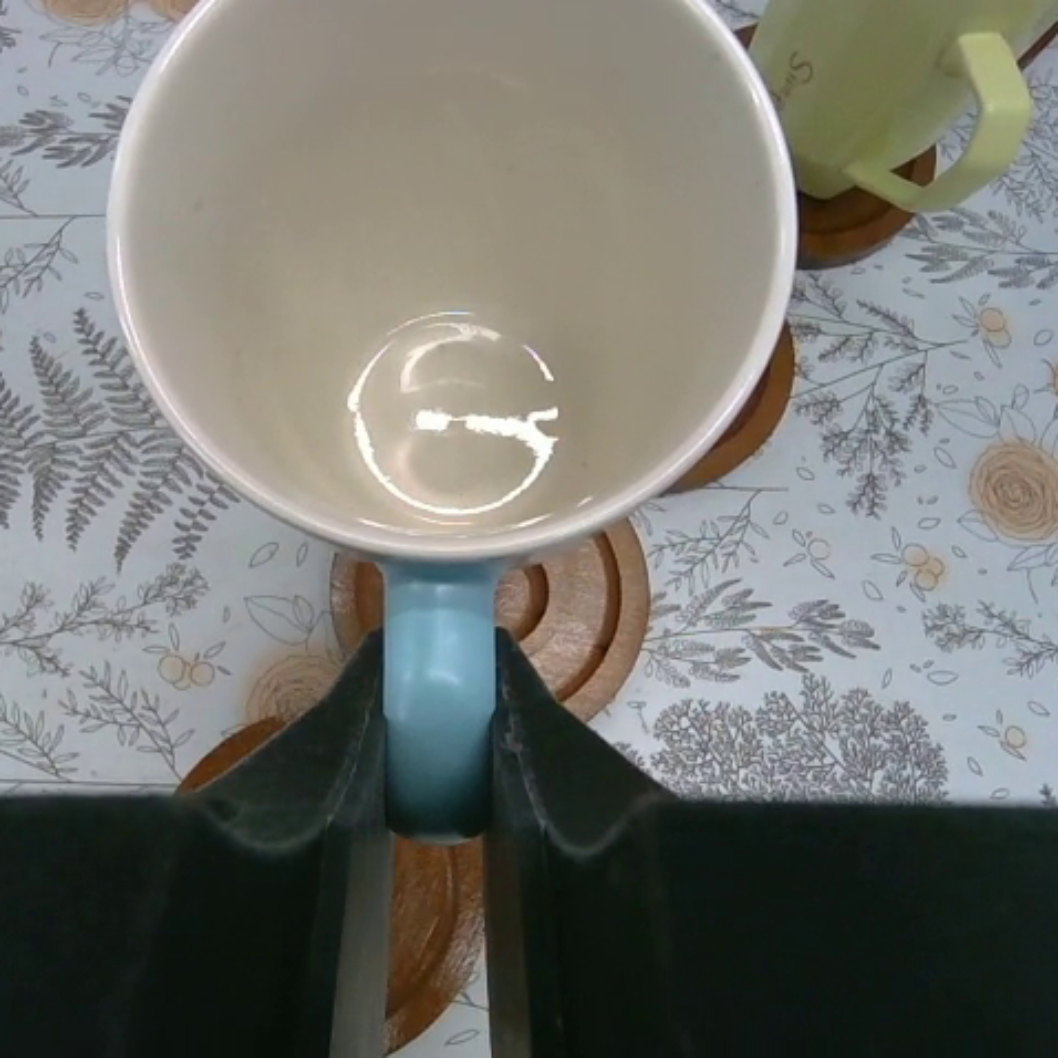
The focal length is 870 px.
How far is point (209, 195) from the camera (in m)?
0.12
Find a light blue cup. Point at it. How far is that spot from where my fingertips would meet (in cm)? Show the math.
Where the fingertips would meet: at (442, 648), depth ≈ 14.9 cm
Light blue cup: at (450, 262), depth ≈ 15.3 cm
Forward = object depth − fingertip depth = 15.3 − 14.9 = 0.4 cm
Right of the fingertips ≈ 0.1 cm
Down from the fingertips ≈ -6.7 cm
Distance = √(forward² + right² + down²) = √(0.4² + 0.1² + (-6.7)²) = 6.7 cm
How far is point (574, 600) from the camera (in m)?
0.30
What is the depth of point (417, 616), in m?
0.11
